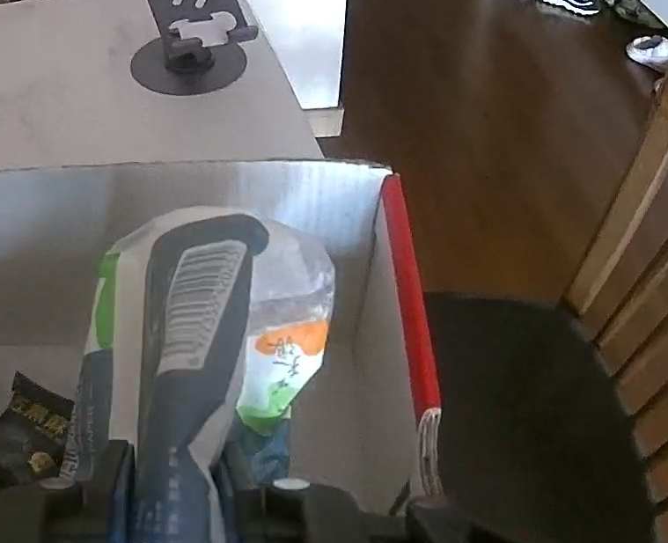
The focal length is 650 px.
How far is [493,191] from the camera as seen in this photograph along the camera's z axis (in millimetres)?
1526

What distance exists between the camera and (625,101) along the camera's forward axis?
185.8 centimetres

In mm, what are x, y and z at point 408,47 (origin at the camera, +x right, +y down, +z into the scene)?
(244, -659, 1876)

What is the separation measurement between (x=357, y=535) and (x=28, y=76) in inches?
17.86

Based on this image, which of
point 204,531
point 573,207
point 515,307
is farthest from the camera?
point 573,207

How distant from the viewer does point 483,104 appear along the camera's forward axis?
5.698 ft

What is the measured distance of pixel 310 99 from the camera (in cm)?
148.0

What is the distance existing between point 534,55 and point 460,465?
1679mm

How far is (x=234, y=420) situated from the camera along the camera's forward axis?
0.12 m

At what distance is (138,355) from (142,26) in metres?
0.43

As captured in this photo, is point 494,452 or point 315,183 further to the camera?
point 494,452

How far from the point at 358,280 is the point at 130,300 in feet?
0.50

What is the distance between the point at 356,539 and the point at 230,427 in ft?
0.15

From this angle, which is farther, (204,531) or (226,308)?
(226,308)

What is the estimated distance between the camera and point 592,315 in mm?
743

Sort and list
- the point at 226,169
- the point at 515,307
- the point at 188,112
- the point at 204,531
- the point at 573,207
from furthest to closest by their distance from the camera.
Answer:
the point at 573,207
the point at 515,307
the point at 188,112
the point at 226,169
the point at 204,531

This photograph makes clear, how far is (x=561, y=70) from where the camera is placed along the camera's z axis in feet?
6.29

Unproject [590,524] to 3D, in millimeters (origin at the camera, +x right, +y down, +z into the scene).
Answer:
(265, 238, 581)

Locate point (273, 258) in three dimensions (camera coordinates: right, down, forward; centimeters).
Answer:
(-1.2, -0.3, 13.5)

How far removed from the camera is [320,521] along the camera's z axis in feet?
0.28

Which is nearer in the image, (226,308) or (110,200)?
(226,308)

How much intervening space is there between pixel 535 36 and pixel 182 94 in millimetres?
1901

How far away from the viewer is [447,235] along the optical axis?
1.42 metres
